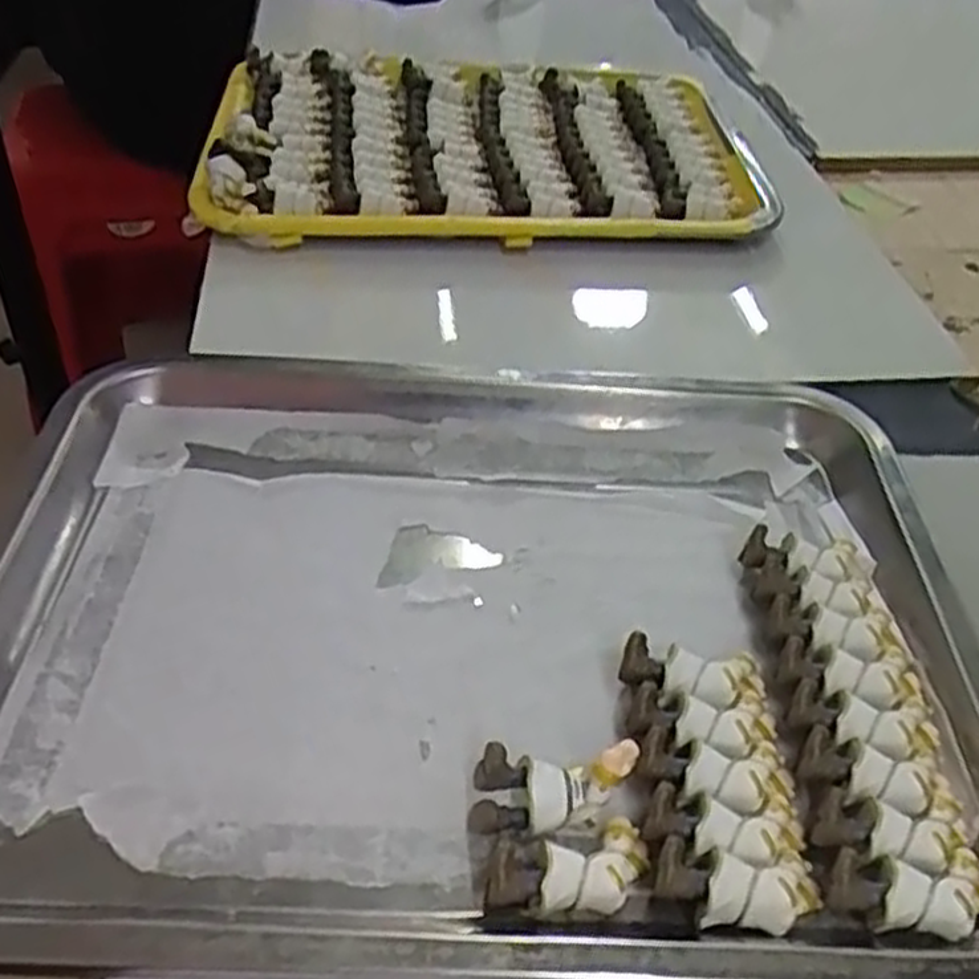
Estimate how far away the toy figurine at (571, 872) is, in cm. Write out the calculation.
Opposite edges: (489, 864), (649, 864)
True size ≈ 4.6 cm
Size in the image = 649 − 489 = 160 px
Focal length ≈ 980 px
Distance = focal length × true size ÷ size in the image = 980 × 4.6 ÷ 160 = 28.2 cm
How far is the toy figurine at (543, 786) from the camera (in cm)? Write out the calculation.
Opposite edges: (473, 772), (634, 768)
True size ≈ 4.8 cm
Size in the image = √((634 − 473)² + (772 − 768)²) = 161 px
Distance = focal length × true size ÷ size in the image = 980 × 4.8 ÷ 161 = 29.2 cm
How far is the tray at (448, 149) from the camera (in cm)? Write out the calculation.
Opposite edges: (186, 194), (778, 194)
True size ≈ 39.1 cm
Size in the image = 778 − 186 = 592 px
Distance = focal length × true size ÷ size in the image = 980 × 39.1 ÷ 592 = 64.7 cm
